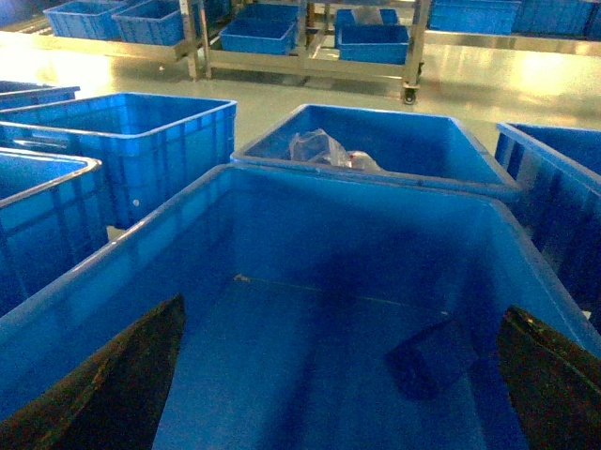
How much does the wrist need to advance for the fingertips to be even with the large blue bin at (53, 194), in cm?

27.8

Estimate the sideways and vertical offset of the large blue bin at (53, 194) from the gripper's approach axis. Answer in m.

0.267 to the left; 0.091 down

